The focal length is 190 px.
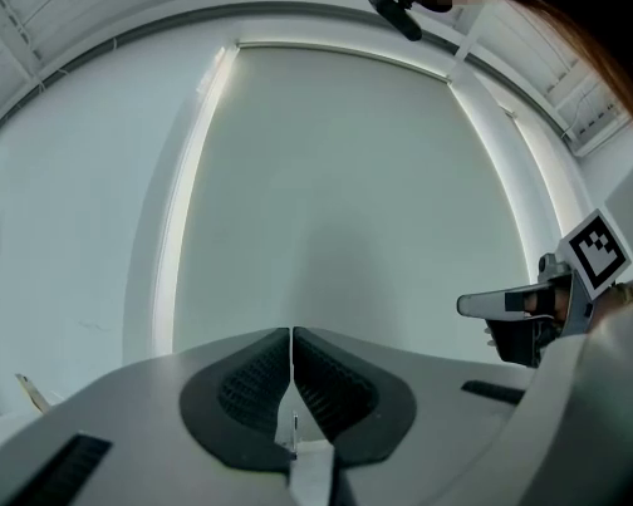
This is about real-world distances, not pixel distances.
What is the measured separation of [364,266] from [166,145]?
2.215 feet

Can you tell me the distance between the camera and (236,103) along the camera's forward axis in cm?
62.7

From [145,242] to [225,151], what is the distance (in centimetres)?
41.8

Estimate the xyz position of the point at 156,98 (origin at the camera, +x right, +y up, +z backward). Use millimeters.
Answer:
(-557, 549, -401)

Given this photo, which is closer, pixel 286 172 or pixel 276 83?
pixel 286 172

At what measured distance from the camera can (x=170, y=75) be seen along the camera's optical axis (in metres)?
0.437

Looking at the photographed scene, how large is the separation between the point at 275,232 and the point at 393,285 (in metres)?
0.389

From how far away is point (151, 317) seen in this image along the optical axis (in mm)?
357

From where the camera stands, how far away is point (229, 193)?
533mm

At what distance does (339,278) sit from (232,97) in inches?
34.71

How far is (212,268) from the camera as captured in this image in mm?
479

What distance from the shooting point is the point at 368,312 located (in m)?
0.537

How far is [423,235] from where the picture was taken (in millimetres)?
634

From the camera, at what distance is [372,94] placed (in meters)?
0.790

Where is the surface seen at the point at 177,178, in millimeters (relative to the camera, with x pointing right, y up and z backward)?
(-410, 218, -448)

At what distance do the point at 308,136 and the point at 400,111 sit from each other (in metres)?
0.564

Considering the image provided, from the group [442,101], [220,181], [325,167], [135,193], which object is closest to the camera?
[135,193]

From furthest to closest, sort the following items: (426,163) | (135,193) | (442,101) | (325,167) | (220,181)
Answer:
(442,101) → (426,163) → (325,167) → (220,181) → (135,193)

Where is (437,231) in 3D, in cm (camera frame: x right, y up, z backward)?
(44.9, 7.1, -65.1)

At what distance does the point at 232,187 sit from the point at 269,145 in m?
0.216

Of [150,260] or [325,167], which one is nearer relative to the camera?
[150,260]

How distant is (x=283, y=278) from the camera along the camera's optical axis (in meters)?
0.512

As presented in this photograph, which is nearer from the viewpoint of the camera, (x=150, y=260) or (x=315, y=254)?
(x=150, y=260)
